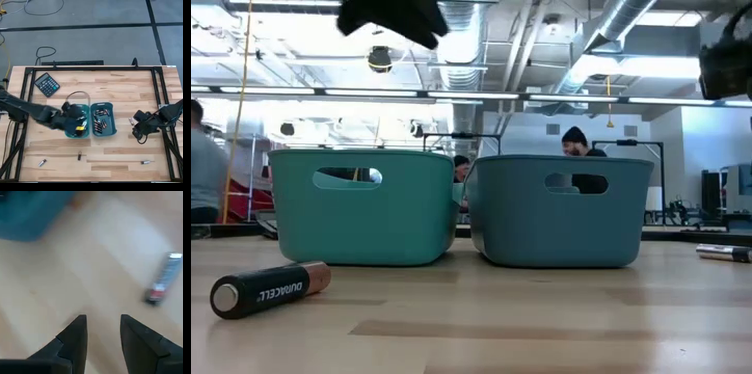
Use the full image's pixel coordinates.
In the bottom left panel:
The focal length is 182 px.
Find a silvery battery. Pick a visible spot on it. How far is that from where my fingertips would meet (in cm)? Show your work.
Where the fingertips would meet: at (102, 324), depth ~ 10.9 cm
Silvery battery: at (163, 279), depth ~ 16.3 cm
Forward = object depth - fingertip depth = 16.3 - 10.9 = 5.4 cm
Right of the fingertips ~ 6.0 cm
Down from the fingertips ~ -3.1 cm
Distance = sqrt(forward**2 + right**2 + down**2) = sqrt(5.4**2 + 6.0**2 + (-3.1)**2) = 8.6 cm
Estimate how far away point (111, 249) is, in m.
0.179
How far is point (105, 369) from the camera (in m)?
0.179
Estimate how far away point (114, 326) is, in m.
0.177
